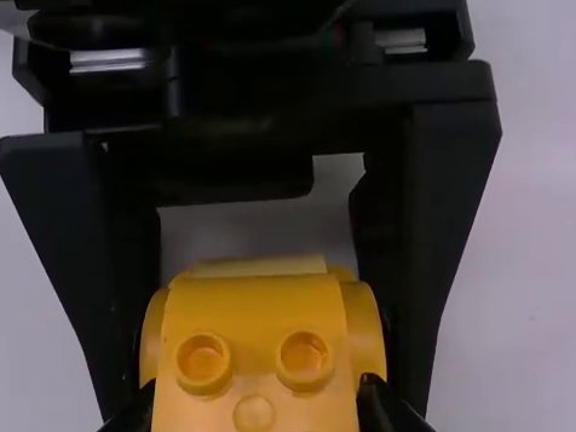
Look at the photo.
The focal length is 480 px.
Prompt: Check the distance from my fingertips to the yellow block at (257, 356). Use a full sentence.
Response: Right now, the yellow block at (257, 356) is 1.8 centimeters from the gripper tips.

